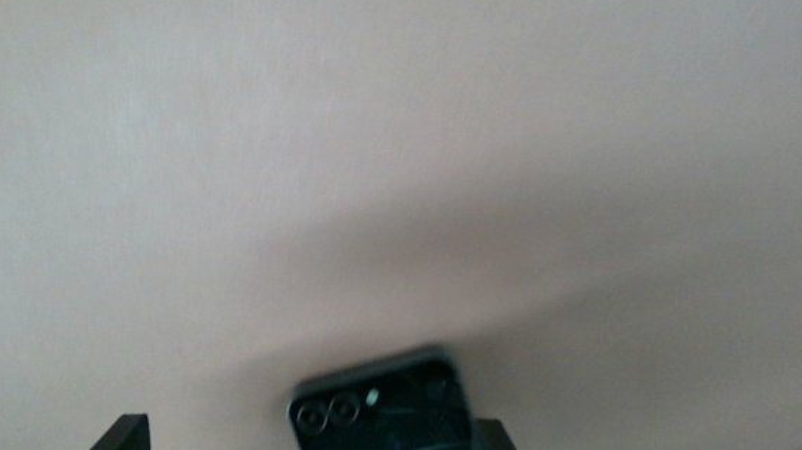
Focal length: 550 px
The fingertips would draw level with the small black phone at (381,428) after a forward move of 2 inches.
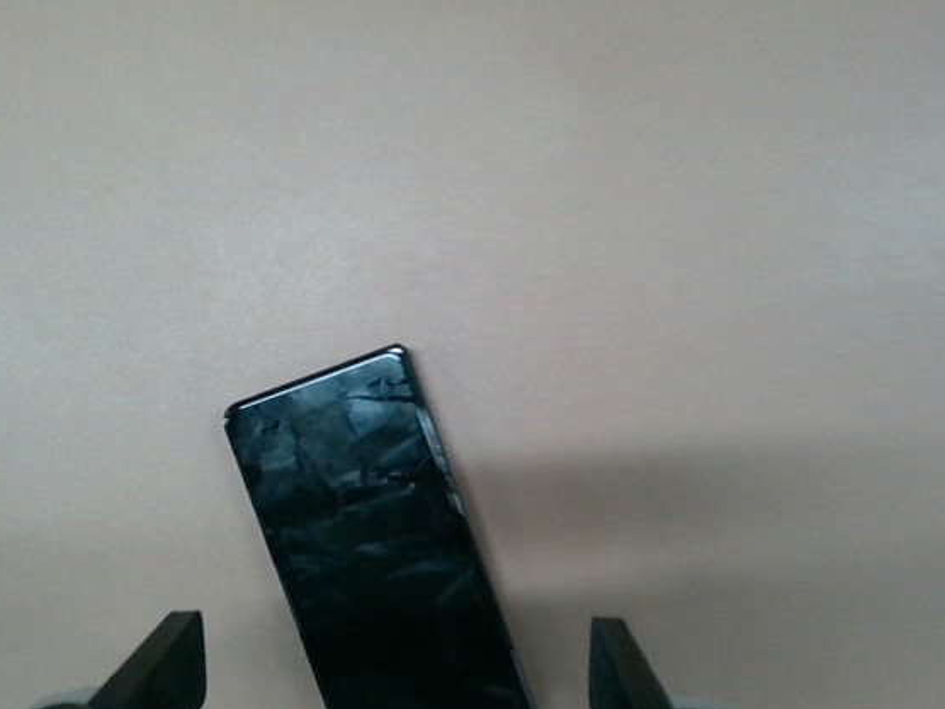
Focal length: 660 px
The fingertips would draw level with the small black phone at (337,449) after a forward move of 3 inches.
